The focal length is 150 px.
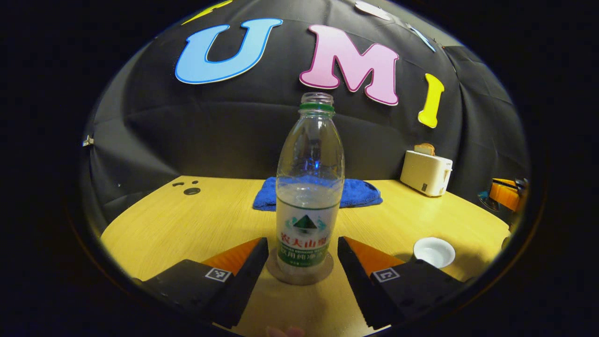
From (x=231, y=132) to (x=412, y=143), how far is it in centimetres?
68.0

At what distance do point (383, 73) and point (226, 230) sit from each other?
0.664 m

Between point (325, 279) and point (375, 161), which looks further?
point (375, 161)

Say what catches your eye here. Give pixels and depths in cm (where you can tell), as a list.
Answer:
- round coaster (299, 280): 14.3 cm
- white teacup (434, 251)
- wooden table (187, 224): 22.0 cm
- folded blue towel (355, 193): 40.3 cm
- uncapped clear water bottle (309, 186)

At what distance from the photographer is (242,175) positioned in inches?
18.91

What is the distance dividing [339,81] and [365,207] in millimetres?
408

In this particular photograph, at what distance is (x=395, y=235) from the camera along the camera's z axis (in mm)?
236

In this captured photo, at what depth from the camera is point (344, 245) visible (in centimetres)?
13.2

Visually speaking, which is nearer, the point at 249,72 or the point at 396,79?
the point at 249,72

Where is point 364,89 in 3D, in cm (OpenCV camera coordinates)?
(19.4, -29.4, 38.3)

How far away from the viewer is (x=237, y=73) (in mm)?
305

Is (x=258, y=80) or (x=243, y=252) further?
(x=258, y=80)

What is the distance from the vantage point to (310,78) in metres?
0.349

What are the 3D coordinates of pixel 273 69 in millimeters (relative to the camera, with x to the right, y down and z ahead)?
(-81, -324, 324)

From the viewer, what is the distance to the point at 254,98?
36.3 centimetres

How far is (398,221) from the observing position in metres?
0.283

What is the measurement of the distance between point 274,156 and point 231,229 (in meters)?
0.286

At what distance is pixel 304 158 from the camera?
113mm
